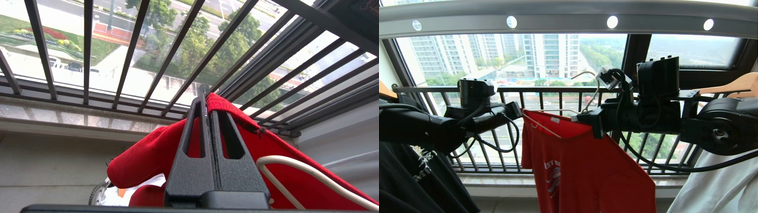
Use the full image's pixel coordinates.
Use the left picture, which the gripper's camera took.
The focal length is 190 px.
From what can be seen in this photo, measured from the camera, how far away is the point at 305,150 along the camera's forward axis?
1.435 m
